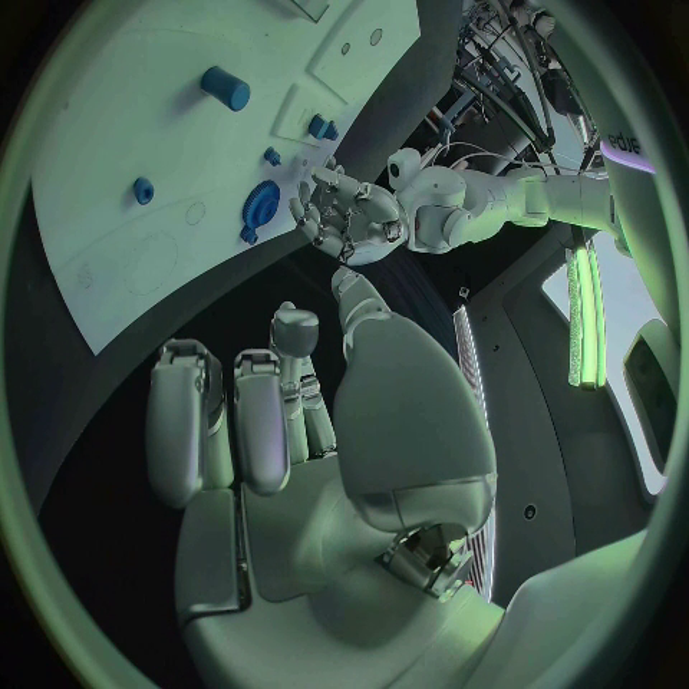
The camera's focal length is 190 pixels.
### The surface at <293, 152> is it farther from camera than the surface at <478, 306>?
no

### Tell me the distance between the surface at <447, 261> and the surface at <480, 290>. Answer in meters. Just the number.
0.61

### Along the viewing direction, how far away is the surface at <447, 261>? Answer in meters. Just the number.
2.37

### Which one's nearer, the surface at <480, 290> or the surface at <359, 135>?
surface at <359, 135>

### What's the length of the vector from the surface at <243, 223> to the surface at <399, 263>? Answer in meters. Just the number.
2.04

### Which is further into the scene, the surface at <399, 263> or the surface at <243, 223>?
surface at <399, 263>

### The surface at <478, 306> from the surface at <293, 152>, distance? Answer in meters. Just the number.
2.76

